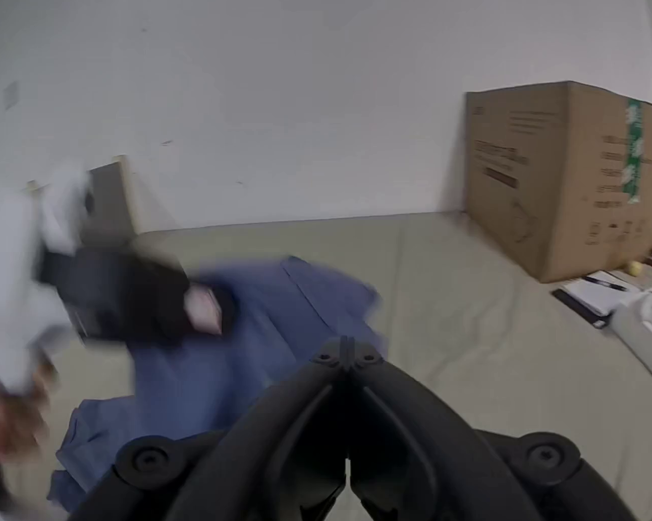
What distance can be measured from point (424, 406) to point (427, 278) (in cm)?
65.6

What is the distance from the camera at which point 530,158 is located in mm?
584

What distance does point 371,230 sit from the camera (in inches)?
39.14

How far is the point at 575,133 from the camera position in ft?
1.36

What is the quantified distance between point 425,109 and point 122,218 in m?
1.36

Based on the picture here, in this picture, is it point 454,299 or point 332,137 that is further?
point 332,137

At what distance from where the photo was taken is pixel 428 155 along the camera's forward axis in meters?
1.03

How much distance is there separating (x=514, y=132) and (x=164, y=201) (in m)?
1.38

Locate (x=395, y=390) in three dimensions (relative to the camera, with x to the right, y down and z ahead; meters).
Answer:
(0.019, 0.038, 0.076)

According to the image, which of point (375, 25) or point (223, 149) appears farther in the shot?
point (223, 149)

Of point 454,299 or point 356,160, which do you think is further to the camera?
point 356,160

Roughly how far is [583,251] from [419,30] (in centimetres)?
94.2

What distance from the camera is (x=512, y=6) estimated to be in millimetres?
673

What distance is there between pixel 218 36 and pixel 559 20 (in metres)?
1.50

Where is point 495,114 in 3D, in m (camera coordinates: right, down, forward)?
(0.539, -0.451, 0.722)

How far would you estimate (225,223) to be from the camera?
1211mm

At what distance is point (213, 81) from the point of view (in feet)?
3.02

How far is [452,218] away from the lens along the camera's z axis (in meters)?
1.04

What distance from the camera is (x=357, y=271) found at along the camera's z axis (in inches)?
29.52

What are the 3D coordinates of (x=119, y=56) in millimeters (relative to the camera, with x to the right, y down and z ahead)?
(-965, -866, 847)

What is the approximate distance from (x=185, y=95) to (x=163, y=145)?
236 millimetres
